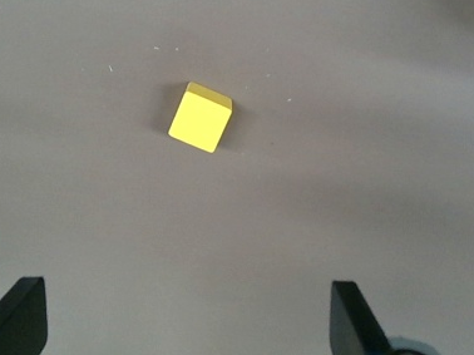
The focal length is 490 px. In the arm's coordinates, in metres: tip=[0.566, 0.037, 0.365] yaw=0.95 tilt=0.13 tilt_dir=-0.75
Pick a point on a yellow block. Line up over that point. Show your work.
Yellow block: pixel (203, 111)
Spot straight below the gripper: (217, 88)
Error right in the image ≈ -0.012 m
Error up in the image ≈ -0.014 m
Image right, in the arm's axes = (cos(yaw), sin(yaw)) = (cos(0.95), sin(0.95)) = (0.582, 0.813)
Image up, in the arm's axes = (-sin(yaw), cos(yaw)) = (-0.813, 0.582)
Move = error right × image right + error up × image up = -0.012 × (0.582, 0.813) + (-0.014) × (-0.813, 0.582) = (0.004, -0.018) m
New position = tip + move = (0.566, 0.037) + (0.004, -0.018) = (0.570, 0.019) m
Distance to move = √(0.004² + (-0.018)²) = 0.018 m
Lined up to begin with (within 0.02 m)? 0.018 < 0.02, so yes
